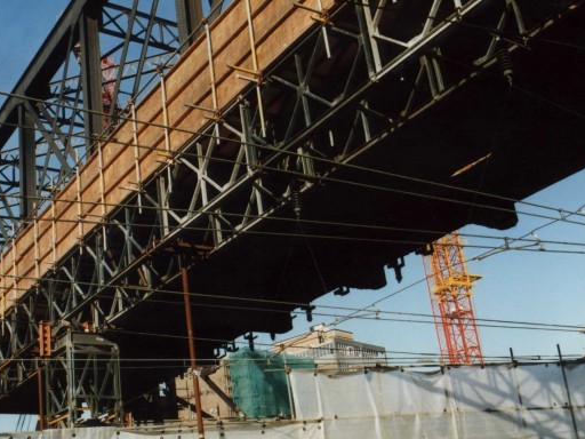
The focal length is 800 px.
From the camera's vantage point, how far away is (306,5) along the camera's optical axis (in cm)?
1187

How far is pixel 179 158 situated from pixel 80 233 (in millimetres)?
4754

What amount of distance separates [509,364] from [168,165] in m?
7.99

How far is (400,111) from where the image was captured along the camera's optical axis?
37.1ft

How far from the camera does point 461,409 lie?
15.8 metres

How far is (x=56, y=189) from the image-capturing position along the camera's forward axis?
69.2ft

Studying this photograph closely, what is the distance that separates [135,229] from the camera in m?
16.1

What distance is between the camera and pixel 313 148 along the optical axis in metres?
12.2

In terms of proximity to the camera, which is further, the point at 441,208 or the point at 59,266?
the point at 59,266

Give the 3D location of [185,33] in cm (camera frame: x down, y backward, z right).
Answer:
(-377, -1610, -216)

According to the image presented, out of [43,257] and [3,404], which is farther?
[3,404]

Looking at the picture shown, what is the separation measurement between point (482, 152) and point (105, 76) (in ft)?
150

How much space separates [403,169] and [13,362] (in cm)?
1410

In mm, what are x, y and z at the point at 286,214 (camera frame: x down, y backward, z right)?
(-80, -12546, -101)

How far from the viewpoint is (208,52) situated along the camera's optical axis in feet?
46.5

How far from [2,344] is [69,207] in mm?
6619

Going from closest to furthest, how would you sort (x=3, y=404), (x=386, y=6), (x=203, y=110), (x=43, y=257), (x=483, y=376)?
(x=386, y=6) < (x=203, y=110) < (x=483, y=376) < (x=43, y=257) < (x=3, y=404)

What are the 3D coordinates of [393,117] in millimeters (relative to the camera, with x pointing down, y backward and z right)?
(-1366, -10887, 1341)

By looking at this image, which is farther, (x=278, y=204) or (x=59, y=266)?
(x=59, y=266)

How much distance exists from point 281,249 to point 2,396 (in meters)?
12.1

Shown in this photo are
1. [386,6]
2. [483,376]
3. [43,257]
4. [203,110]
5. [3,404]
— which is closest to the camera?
[386,6]

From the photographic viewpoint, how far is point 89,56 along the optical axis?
18.6m

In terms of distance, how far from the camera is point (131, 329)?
17250mm
